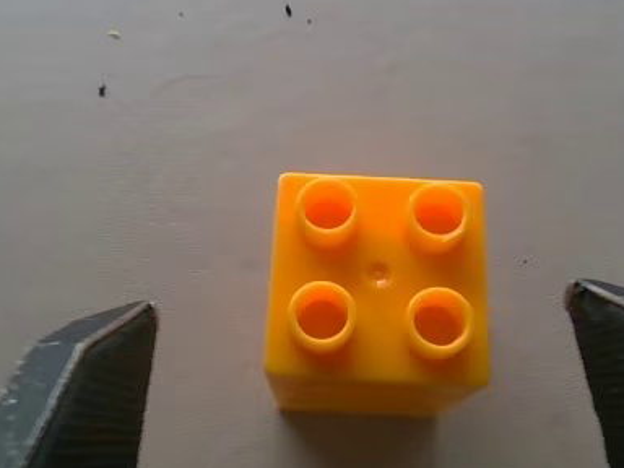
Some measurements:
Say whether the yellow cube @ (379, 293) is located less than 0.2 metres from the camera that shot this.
Yes

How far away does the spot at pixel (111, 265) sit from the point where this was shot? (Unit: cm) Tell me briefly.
The depth of the spot at pixel (111, 265) is 13.6 centimetres.

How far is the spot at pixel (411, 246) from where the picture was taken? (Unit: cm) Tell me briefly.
The spot at pixel (411, 246) is at a depth of 10.0 centimetres.

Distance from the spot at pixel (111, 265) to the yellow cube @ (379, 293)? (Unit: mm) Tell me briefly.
distance from the yellow cube @ (379, 293) to the spot at pixel (111, 265) is roughly 65 millimetres

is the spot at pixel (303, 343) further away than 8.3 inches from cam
No

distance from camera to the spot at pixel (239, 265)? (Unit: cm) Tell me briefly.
The depth of the spot at pixel (239, 265) is 13.6 centimetres.

